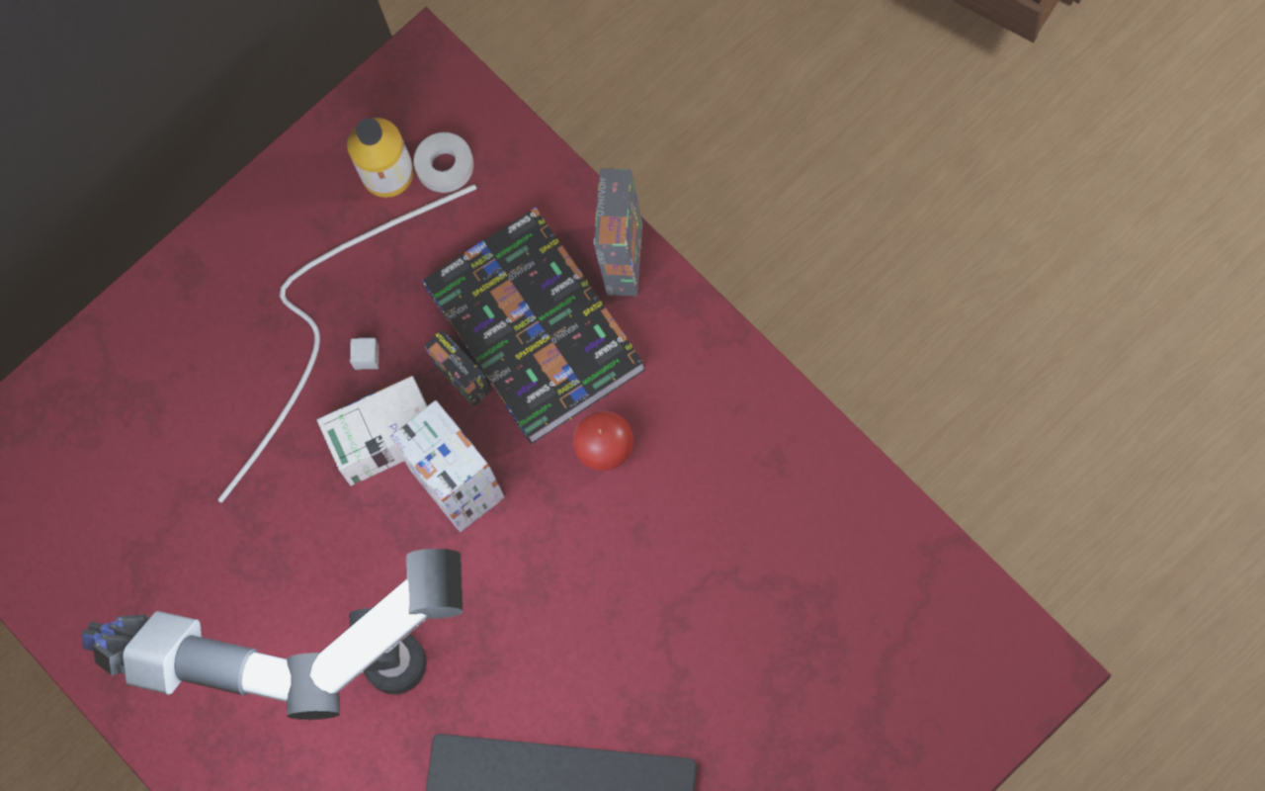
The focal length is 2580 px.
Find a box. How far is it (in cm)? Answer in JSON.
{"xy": [448, 466], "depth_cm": 288.6}
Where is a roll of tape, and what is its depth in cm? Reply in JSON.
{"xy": [437, 148], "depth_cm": 314.5}
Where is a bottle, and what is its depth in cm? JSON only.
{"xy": [380, 156], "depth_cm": 305.3}
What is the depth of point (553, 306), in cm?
306.4
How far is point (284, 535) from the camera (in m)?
3.040
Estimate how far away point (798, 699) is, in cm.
293.9
